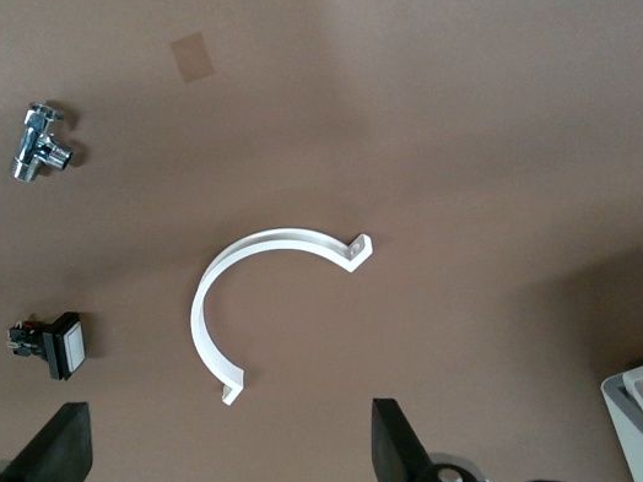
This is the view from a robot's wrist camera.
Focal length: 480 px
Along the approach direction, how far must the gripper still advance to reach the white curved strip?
Still 0.225 meters.
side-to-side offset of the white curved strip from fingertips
Roughly 0.039 meters right for the white curved strip.
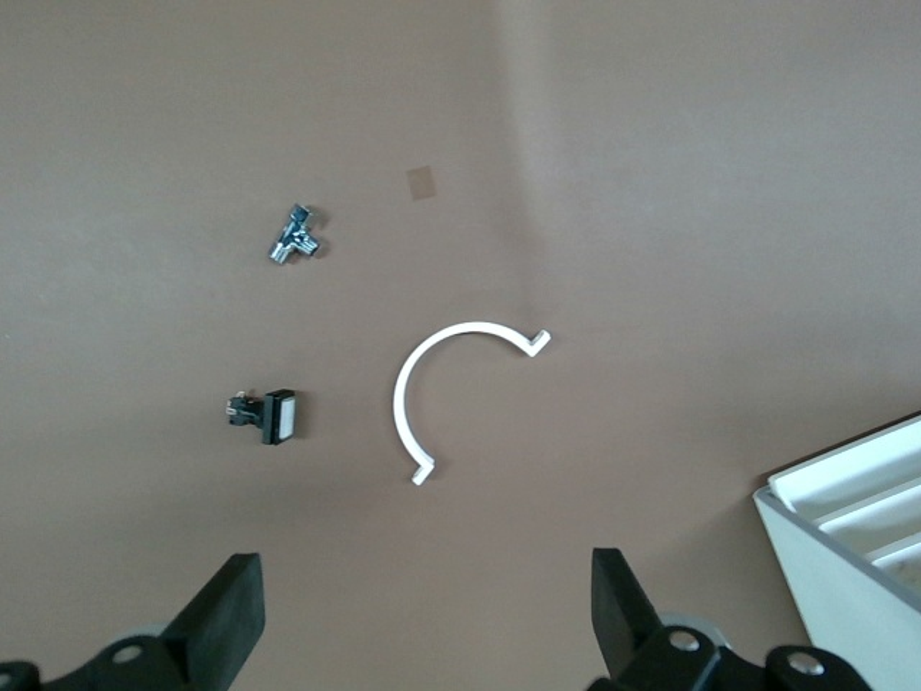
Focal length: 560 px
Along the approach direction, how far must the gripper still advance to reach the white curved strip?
Still 0.386 meters.
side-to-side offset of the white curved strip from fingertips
Roughly 0.076 meters right for the white curved strip.
